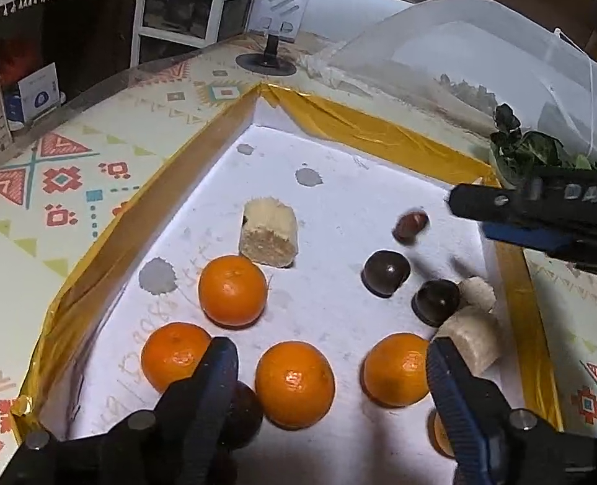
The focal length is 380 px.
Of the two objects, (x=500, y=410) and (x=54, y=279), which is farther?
(x=54, y=279)

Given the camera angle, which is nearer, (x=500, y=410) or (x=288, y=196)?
(x=500, y=410)

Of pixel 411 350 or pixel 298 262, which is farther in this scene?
pixel 298 262

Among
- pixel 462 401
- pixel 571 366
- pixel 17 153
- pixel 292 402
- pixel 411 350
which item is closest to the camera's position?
pixel 462 401

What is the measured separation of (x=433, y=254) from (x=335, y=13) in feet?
2.709

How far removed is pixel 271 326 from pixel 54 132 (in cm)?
25.8

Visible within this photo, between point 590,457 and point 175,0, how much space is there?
1616mm

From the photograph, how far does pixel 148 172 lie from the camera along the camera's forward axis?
26.6cm

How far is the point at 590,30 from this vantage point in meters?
1.043

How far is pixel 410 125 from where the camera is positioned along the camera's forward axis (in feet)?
1.453

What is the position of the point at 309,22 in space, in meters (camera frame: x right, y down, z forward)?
(0.018, -0.570, 0.871)

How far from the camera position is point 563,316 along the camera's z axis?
261mm

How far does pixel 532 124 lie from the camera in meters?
0.523

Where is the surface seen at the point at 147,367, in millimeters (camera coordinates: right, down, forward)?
(-62, 50, 141)

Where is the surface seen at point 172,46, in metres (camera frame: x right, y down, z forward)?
(-0.519, -0.781, 1.324)

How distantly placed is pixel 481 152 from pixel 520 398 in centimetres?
36.1

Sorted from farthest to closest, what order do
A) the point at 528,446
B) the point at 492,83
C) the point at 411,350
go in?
1. the point at 492,83
2. the point at 411,350
3. the point at 528,446

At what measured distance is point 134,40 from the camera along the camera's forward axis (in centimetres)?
132.3

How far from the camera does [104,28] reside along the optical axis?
124.2 cm

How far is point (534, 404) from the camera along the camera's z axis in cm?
16.3

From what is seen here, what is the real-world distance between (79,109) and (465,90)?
1.746ft

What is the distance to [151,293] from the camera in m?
0.192

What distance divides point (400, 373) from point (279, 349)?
5.5 centimetres
